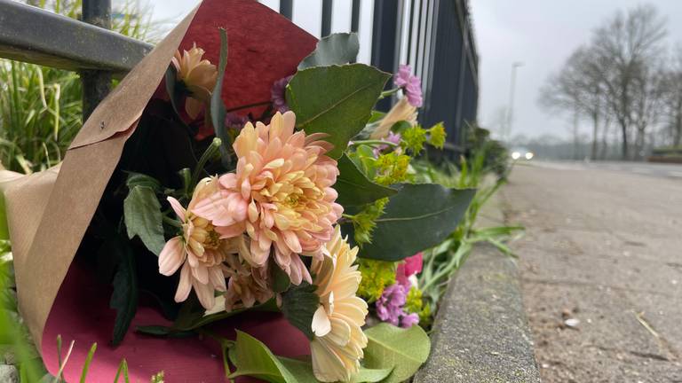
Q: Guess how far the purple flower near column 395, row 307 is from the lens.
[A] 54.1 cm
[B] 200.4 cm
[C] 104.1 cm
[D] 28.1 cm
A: A
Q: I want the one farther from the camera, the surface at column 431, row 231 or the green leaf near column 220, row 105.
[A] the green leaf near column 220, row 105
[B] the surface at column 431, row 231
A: B
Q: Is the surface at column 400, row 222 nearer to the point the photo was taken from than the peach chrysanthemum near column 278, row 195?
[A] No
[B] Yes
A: A
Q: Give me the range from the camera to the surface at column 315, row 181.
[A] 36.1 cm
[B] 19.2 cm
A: A
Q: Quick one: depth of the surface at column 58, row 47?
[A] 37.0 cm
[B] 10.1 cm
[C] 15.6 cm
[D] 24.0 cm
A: A
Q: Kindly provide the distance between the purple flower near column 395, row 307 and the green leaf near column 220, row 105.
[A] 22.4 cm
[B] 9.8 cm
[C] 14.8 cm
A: A
